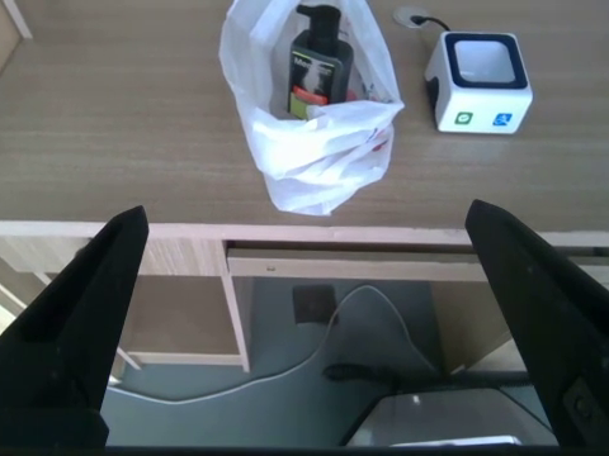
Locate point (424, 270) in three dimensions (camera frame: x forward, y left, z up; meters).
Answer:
(0.559, -0.154, -0.056)

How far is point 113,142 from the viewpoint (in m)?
0.477

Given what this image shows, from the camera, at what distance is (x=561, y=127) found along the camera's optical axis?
0.545 meters

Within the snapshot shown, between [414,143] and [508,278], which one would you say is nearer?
[508,278]

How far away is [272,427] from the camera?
94.8 centimetres

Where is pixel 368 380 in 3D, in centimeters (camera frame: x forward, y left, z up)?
(102.2, -15.2, -36.8)

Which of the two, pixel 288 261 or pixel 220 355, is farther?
pixel 220 355

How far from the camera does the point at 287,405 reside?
3.206 ft

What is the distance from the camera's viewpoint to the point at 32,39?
0.580 metres

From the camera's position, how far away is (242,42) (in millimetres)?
524

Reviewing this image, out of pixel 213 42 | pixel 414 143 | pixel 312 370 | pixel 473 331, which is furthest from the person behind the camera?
pixel 312 370

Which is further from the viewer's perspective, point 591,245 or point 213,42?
point 213,42

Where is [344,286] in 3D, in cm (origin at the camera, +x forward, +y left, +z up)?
(115.4, -10.7, -16.2)

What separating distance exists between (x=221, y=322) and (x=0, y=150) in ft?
2.032

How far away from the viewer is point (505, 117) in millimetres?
504

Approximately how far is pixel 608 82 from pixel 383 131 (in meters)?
0.369

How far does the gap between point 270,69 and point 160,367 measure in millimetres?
796

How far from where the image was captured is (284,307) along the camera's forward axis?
111.1cm

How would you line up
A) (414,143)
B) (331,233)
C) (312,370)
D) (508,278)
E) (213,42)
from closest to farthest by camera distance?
(508,278) → (331,233) → (414,143) → (213,42) → (312,370)

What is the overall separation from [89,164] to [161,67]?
0.611ft

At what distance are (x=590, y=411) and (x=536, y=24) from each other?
74.6cm

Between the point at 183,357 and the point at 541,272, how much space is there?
3.144 feet

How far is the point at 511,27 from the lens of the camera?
2.193 ft
